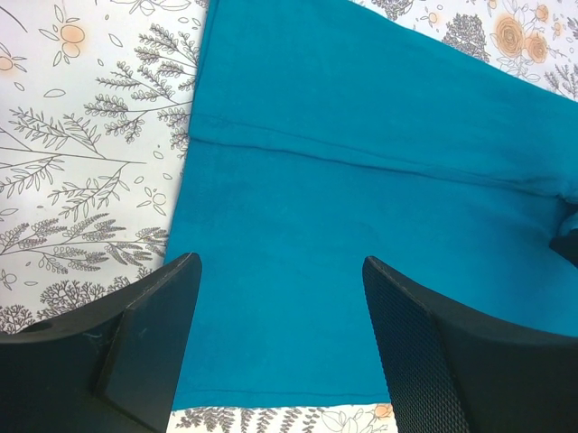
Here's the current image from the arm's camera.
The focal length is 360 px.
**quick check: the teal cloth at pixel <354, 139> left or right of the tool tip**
Right.

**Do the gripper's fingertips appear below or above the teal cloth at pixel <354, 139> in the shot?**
Below.

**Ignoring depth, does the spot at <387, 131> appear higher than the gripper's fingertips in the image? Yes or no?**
Yes.

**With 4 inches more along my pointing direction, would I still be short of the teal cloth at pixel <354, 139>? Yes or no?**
Yes.

